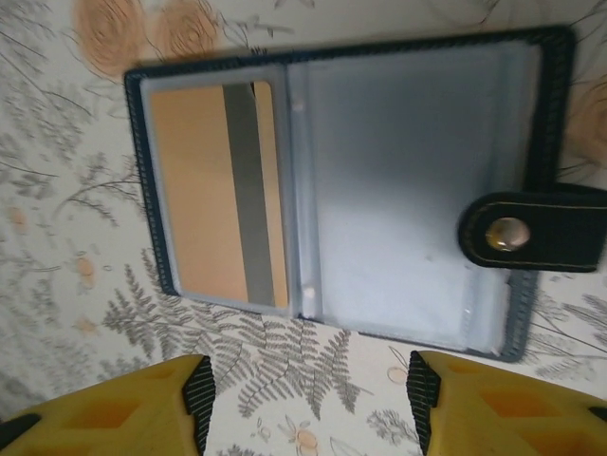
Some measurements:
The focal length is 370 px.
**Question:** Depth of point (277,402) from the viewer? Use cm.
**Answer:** 18.4

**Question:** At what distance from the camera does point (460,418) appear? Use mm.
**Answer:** 64

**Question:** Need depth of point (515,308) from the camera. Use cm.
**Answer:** 11.9

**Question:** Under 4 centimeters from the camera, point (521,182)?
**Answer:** No.

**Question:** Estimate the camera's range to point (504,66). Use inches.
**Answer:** 3.8

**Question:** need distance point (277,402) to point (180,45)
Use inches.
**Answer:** 6.6

